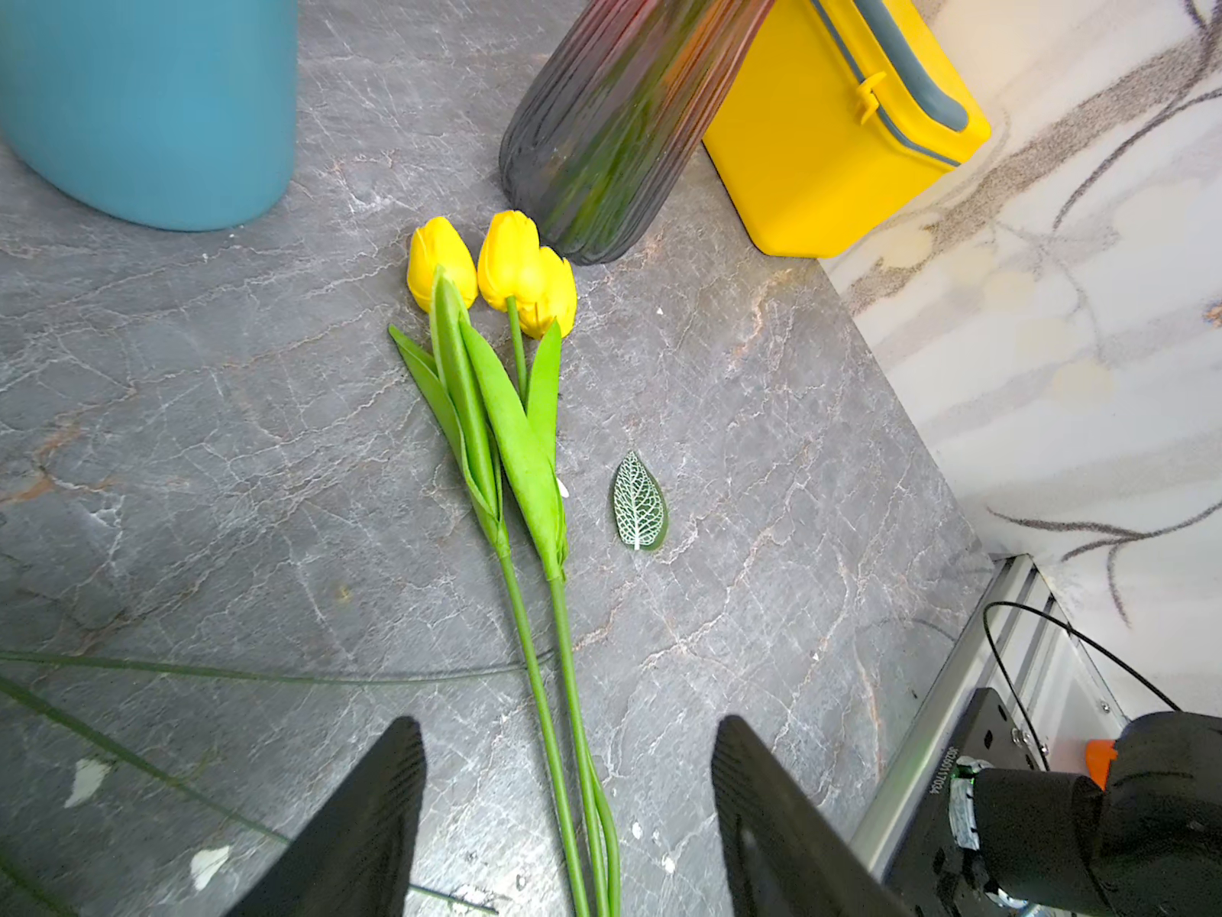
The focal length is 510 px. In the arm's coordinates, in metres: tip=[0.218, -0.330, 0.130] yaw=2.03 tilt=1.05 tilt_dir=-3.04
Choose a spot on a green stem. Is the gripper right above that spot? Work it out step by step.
Green stem: at (506, 562)
Where the gripper would land: (394, 743)
Gap right in the image ≈ 0.035 m
Gap up in the image ≈ 0.065 m
Image right, in the arm's axes = (cos(yaw), sin(yaw)) = (cos(2.03), sin(2.03)) = (-0.443, 0.896)
Image up, in the arm's axes = (-sin(yaw), cos(yaw)) = (-0.896, -0.443)
Move = gap right · image right + gap up · image up = 0.035 · (-0.443, 0.896) + 0.065 · (-0.896, -0.443) = (-0.074, 0.003) m
New position = tip + move = (0.218, -0.330) + (-0.074, 0.003) = (0.144, -0.327) m
Distance to move = √((-0.074)² + 0.003²) = 0.074 m
Lined up (within 0.02 m)? 0.074 ≥ 0.02, so no
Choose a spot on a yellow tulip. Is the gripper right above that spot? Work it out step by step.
Yellow tulip: at (440, 246)
Where the gripper would land: (394, 743)
Gap right in the image ≈ -0.017 m (measured parallel to the ground, though from here the point appears right of the landing spot)
Gap up in the image ≈ 0.192 m
Image right, in the arm's axes = (cos(yaw), sin(yaw)) = (cos(2.03), sin(2.03)) = (-0.443, 0.896)
Image up, in the arm's axes = (-sin(yaw), cos(yaw)) = (-0.896, -0.443)
Move = gap right · image right + gap up · image up = -0.017 · (-0.443, 0.896) + 0.192 · (-0.896, -0.443) = (-0.165, -0.100) m
New position = tip + move = (0.218, -0.330) + (-0.165, -0.100) = (0.053, -0.430) m
Distance to move = √((-0.165)² + (-0.100)²) = 0.193 m
Lined up (within 0.02 m)? 0.193 ≥ 0.02, so no
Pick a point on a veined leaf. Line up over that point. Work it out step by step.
Veined leaf: at (638, 504)
Where the gripper would land: (394, 743)
Gap right in the image ≈ 0.117 m
Gap up in the image ≈ 0.108 m
Image right, in the arm's axes = (cos(yaw), sin(yaw)) = (cos(2.03), sin(2.03)) = (-0.443, 0.896)
Image up, in the arm's axes = (-sin(yaw), cos(yaw)) = (-0.896, -0.443)
Move = gap right · image right + gap up · image up = 0.117 · (-0.443, 0.896) + 0.108 · (-0.896, -0.443) = (-0.149, 0.057) m
New position = tip + move = (0.218, -0.330) + (-0.149, 0.057) = (0.069, -0.273) m
Distance to move = √((-0.149)² + 0.057²) = 0.160 m
Lined up before the move (within 0.02 m)? 0.160 ≥ 0.02, so no
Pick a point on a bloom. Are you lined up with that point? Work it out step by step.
Bloom: at (552, 307)
Where the gripper would land: (394, 743)
Gap right in the image ≈ 0.045 m
Gap up in the image ≈ 0.186 m
Image right, in the arm's axes = (cos(yaw), sin(yaw)) = (cos(2.03), sin(2.03)) = (-0.443, 0.896)
Image up, in the arm's axes = (-sin(yaw), cos(yaw)) = (-0.896, -0.443)
Move = gap right · image right + gap up · image up = 0.045 · (-0.443, 0.896) + 0.186 · (-0.896, -0.443) = (-0.187, -0.042) m
New position = tip + move = (0.218, -0.330) + (-0.187, -0.042) = (0.031, -0.372) m
Distance to move = √((-0.187)² + (-0.042)²) = 0.192 m
Lined up (within 0.02 m)? 0.192 ≥ 0.02, so no
